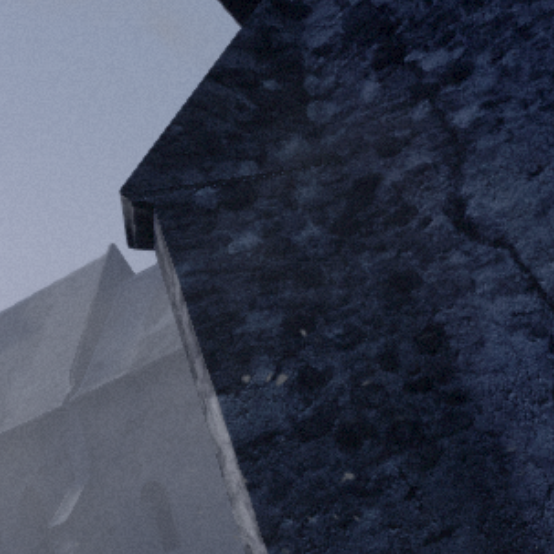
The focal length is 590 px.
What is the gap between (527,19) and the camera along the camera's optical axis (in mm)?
3230

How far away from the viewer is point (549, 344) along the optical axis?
2.92 m

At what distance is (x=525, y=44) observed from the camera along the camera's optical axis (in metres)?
3.21

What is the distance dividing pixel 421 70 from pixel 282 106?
0.86 meters

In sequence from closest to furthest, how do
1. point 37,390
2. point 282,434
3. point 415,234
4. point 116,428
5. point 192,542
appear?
point 282,434 → point 415,234 → point 192,542 → point 116,428 → point 37,390

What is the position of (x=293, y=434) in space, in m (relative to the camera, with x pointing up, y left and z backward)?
(-0.76, -0.09, -2.83)

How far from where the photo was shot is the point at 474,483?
9.69 ft

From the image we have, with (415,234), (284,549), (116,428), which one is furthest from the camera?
(116,428)

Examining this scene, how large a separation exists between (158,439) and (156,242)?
14722 millimetres

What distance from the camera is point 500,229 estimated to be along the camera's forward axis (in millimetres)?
3108

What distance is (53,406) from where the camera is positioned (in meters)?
18.0

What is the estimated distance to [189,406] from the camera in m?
16.9

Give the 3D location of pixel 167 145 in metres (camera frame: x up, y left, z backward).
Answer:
(0.73, 0.59, -3.27)

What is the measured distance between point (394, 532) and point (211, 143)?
2.26m

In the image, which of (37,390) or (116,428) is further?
(37,390)

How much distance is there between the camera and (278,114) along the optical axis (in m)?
3.54

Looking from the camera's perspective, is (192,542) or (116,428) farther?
(116,428)

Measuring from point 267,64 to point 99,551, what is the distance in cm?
1641

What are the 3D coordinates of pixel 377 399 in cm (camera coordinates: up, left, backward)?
(-63, -53, -299)

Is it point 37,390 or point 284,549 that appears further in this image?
point 37,390

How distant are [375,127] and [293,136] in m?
0.50

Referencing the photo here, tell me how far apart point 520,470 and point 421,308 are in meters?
0.96

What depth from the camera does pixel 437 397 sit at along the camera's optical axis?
3.08 m
